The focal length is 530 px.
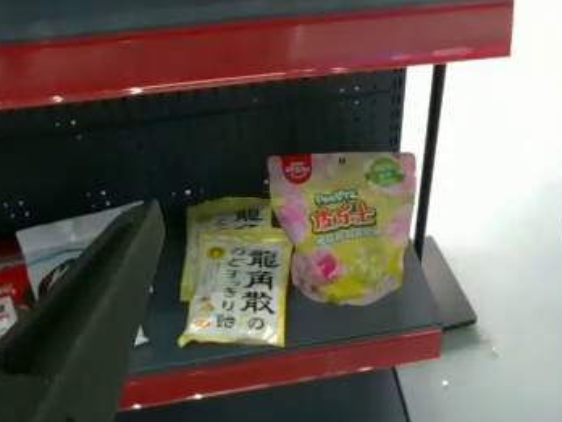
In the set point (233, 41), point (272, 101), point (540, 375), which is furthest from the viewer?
point (540, 375)

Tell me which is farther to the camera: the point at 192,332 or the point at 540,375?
the point at 540,375

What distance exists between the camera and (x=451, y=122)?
6.249 feet

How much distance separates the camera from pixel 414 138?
74.27 inches

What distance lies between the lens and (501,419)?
1.125m

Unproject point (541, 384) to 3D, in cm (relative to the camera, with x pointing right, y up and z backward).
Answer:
(60.6, -40.1, -117.8)

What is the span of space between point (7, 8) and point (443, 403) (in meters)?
1.103

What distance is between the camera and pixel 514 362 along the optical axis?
1222 mm

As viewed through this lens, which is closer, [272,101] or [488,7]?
[488,7]

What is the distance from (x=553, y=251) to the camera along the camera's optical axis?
57.67 inches

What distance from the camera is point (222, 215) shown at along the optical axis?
83.3cm

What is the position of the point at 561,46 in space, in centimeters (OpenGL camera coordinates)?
(118.7, 69.6, -220.7)

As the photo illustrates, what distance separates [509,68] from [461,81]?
226 mm

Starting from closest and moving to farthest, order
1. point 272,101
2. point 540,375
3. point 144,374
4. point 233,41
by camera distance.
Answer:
point 233,41
point 144,374
point 272,101
point 540,375

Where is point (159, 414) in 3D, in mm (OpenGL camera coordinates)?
(-233, -396, -1041)

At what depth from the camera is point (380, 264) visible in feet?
2.196

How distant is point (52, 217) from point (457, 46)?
2.256ft

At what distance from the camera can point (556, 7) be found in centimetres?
244.3

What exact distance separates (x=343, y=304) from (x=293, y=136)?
0.270 meters

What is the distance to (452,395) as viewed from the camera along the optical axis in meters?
1.176

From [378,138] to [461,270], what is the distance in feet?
2.453

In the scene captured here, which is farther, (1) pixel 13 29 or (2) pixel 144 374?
(2) pixel 144 374

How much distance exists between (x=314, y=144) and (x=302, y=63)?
0.452 meters
